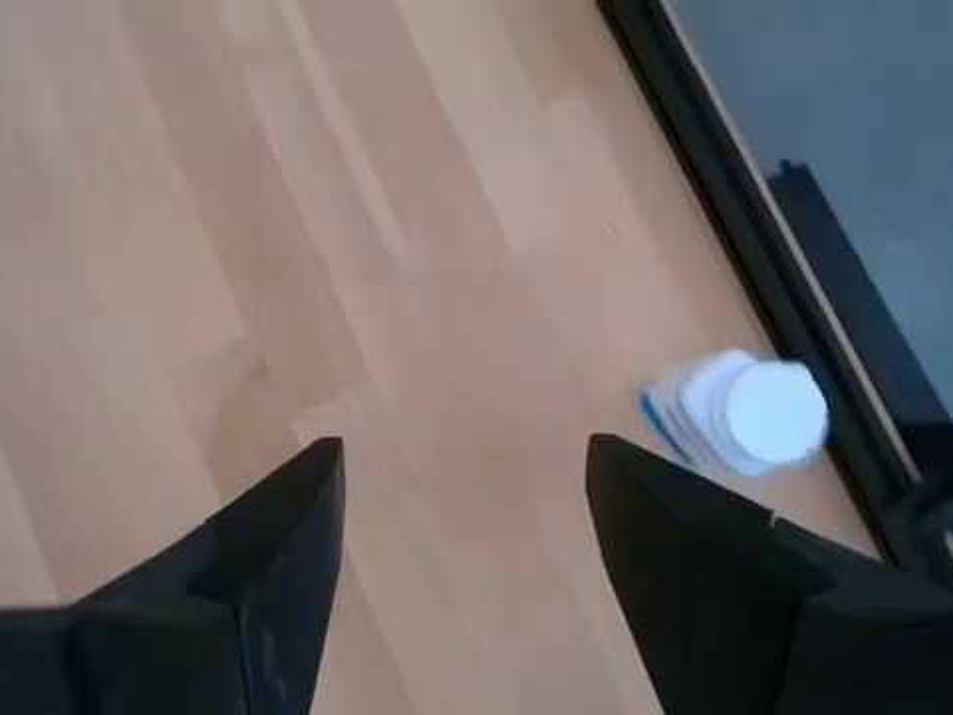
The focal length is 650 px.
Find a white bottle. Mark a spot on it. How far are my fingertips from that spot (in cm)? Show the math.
Where the fingertips would meet: pixel (471, 462), depth: about 10.9 cm
White bottle: pixel (737, 408), depth: about 24.2 cm
Ahead = object depth - fingertip depth = 24.2 - 10.9 = 13.3 cm
Right of the fingertips: about 11.4 cm
Down from the fingertips: about 0.2 cm
Distance = sqrt(ahead^2 + right^2 + down^2) = sqrt(13.3^2 + 11.4^2 + 0.2^2) = 17.5 cm
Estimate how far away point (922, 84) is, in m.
1.010
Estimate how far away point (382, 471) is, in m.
0.324
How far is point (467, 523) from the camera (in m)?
0.320
